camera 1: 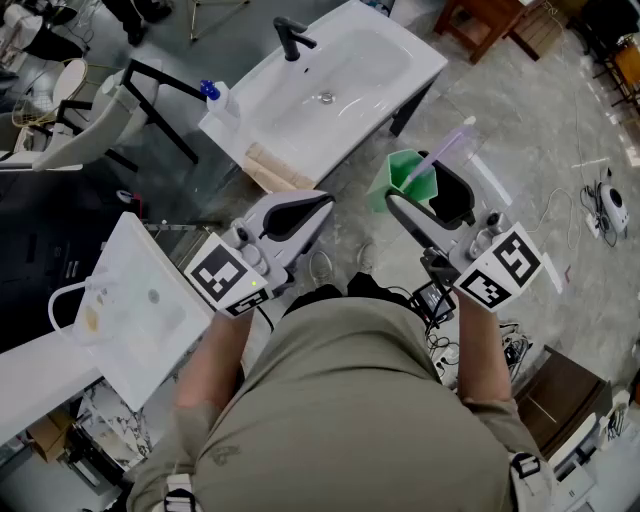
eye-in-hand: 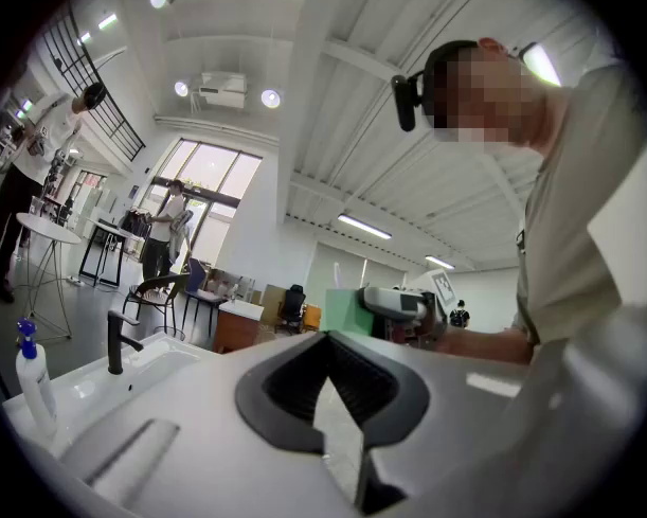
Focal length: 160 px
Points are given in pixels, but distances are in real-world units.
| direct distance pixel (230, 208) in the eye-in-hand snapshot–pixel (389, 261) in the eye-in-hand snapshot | 5.28 m |
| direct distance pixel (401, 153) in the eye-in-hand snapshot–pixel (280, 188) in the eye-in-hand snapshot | 1.98 m |
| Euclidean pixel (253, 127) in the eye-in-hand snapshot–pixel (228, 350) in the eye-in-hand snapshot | 5.54 m |
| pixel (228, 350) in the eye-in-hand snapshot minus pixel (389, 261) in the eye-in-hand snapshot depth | -3.96 m |
